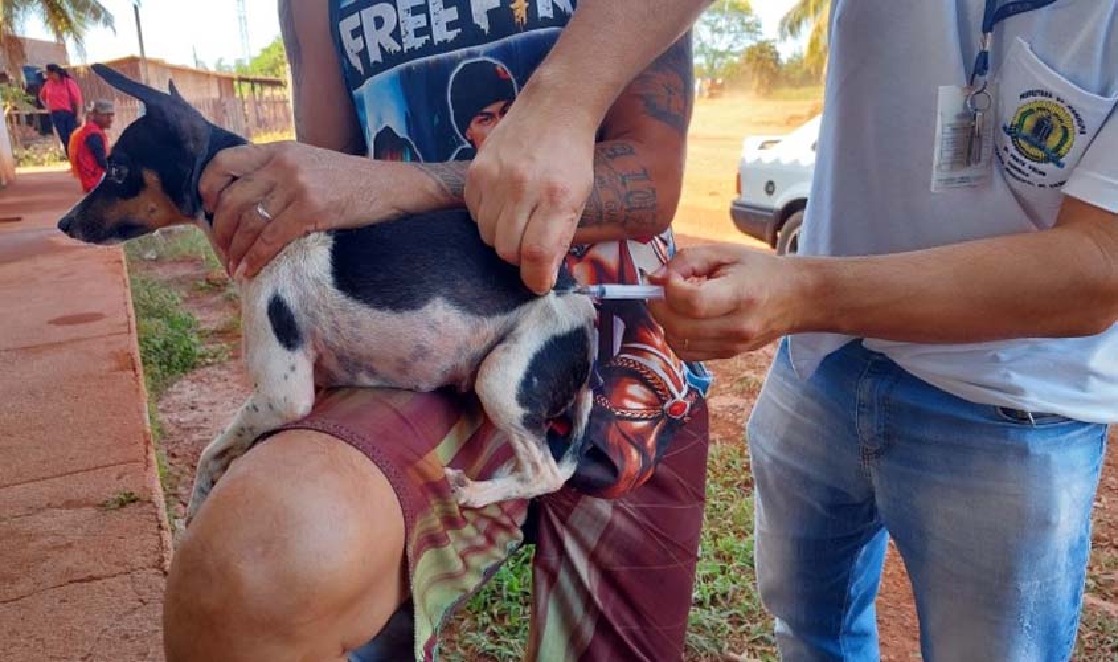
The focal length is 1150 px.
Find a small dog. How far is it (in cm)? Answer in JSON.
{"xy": [364, 307], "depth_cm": 103.8}
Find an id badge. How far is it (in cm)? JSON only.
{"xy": [963, 138], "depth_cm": 97.2}
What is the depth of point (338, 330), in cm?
103.7
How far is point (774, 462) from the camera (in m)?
1.230
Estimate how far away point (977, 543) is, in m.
1.014
